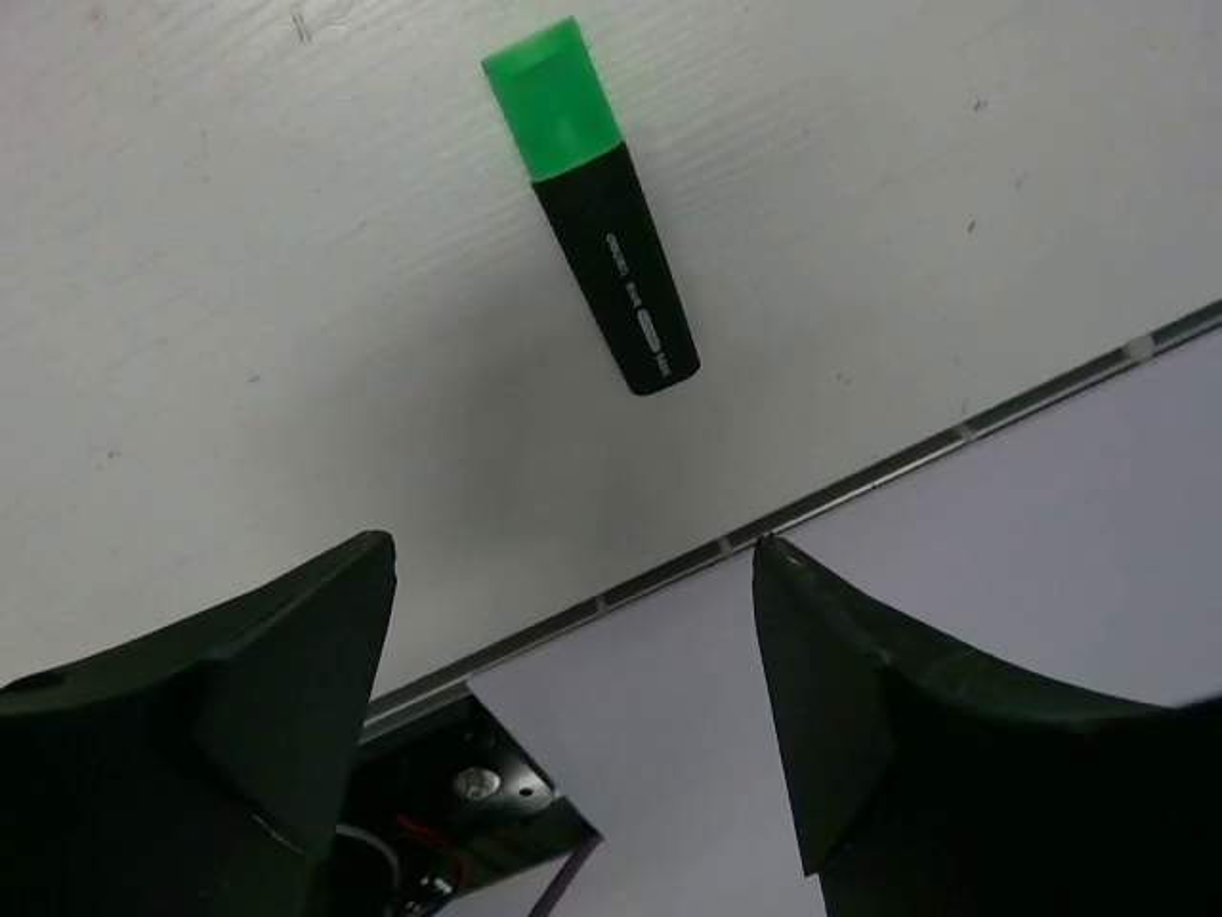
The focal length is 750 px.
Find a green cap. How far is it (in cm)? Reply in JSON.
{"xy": [545, 81], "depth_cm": 18.6}
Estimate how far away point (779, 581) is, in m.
0.126
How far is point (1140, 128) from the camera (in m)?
0.224
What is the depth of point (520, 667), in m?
0.297
